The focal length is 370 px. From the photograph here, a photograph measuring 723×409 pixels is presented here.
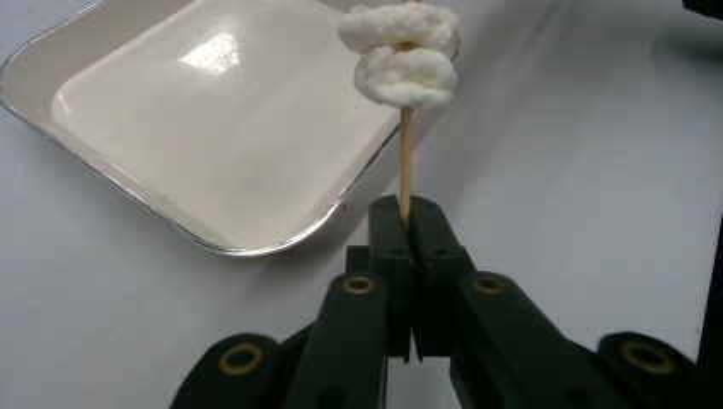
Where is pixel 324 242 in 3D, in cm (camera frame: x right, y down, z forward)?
(-1.3, 1.4, 13.3)

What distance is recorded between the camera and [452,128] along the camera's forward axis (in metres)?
0.164

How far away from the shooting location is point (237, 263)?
0.128 meters

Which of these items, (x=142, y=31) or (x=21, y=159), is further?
(x=142, y=31)

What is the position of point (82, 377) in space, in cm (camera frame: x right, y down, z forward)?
(-8.2, 5.1, 10.8)

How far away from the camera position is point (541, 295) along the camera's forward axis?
0.127 metres

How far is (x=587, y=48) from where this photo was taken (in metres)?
0.196

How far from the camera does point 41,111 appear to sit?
0.152m

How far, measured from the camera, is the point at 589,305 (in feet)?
0.413

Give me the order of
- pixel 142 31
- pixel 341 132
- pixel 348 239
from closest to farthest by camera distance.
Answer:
pixel 348 239, pixel 341 132, pixel 142 31

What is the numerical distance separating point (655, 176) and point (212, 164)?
0.183 metres

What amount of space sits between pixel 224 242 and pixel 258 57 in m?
0.098

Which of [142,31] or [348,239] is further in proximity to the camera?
[142,31]

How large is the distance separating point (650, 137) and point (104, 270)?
228 millimetres

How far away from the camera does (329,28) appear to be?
0.191 m

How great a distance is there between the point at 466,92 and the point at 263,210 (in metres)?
0.109

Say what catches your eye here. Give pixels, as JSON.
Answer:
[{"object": "thin wooden skewer", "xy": [404, 162]}]

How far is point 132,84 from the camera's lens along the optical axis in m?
0.166
